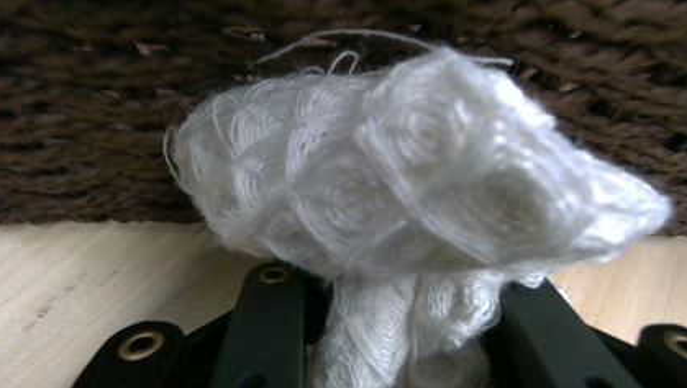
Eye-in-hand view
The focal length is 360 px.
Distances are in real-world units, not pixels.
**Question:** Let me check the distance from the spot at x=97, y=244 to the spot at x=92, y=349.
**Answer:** 3.3 cm

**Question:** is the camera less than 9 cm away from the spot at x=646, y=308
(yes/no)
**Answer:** no

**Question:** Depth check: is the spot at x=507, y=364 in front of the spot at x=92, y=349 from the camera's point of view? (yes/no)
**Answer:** yes

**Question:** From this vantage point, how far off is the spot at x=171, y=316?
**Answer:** 11.2 cm

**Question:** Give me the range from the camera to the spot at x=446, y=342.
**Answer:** 6.5 cm

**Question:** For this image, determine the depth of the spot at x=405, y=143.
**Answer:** 5.2 cm

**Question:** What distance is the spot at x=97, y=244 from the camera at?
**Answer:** 11.7 cm

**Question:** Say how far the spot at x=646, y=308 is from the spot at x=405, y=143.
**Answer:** 15.8 cm

